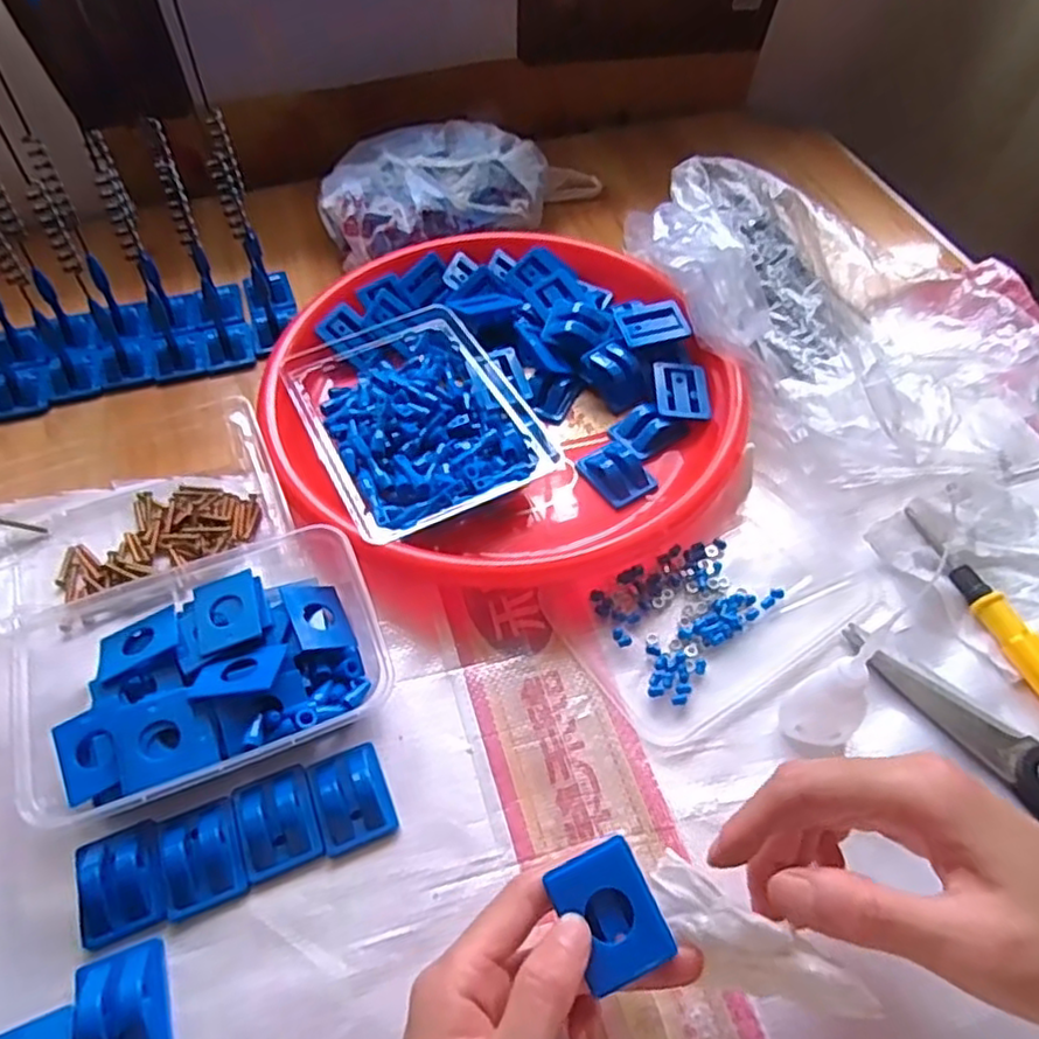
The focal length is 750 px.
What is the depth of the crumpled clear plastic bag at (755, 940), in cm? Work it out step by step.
Opposite edges: (650, 872), (877, 1016)
Actual span ≈ 9.6 cm
Apparent span = √((877 − 650)² + (1016 − 872)²) = 269 px
Distance from the camera = focal length × actual span / apparent span = 750 × 9.6 / 269 = 26.8 cm
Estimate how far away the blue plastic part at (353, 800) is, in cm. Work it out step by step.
Opposite edges: (335, 755), (365, 845)
Actual span ≈ 4.4 cm
Apparent span = √((365 − 335)² + (845 − 755)²) = 95 px
Distance from the camera = focal length × actual span / apparent span = 750 × 4.4 / 95 = 34.7 cm
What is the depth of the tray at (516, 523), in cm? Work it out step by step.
Opposite edges: (255, 403), (750, 403)
Actual span ≈ 32.1 cm
Apparent span = 750 − 255 = 495 px
Distance from the camera = focal length × actual span / apparent span = 750 × 32.1 / 495 = 48.6 cm
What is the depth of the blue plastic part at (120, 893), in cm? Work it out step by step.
Opposite edges: (153, 823), (85, 948)
Actual span ≈ 6.2 cm
Apparent span = √((153 − 85)² + (948 − 823)²) = 142 px
Distance from the camera = focal length × actual span / apparent span = 750 × 6.2 / 142 = 32.7 cm
